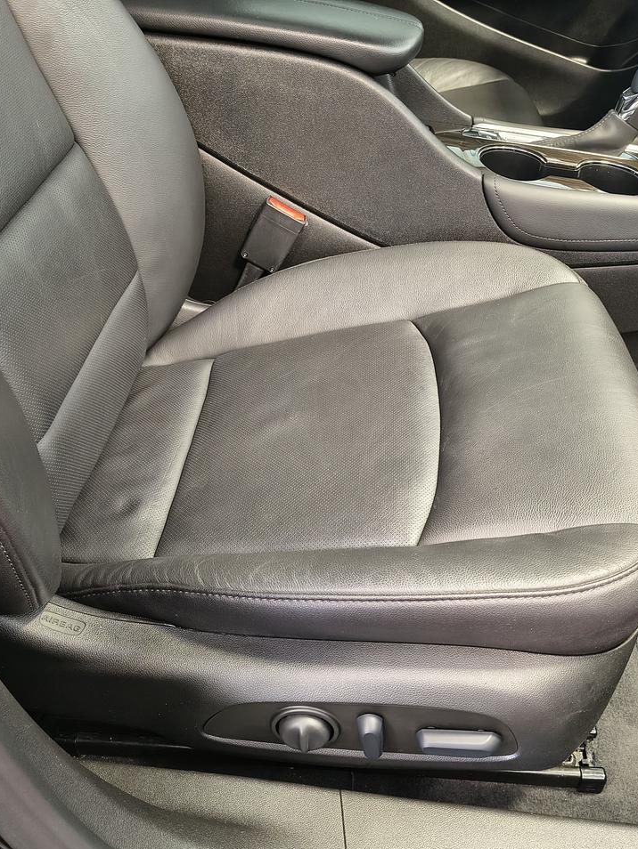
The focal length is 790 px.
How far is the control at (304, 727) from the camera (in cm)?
69.0
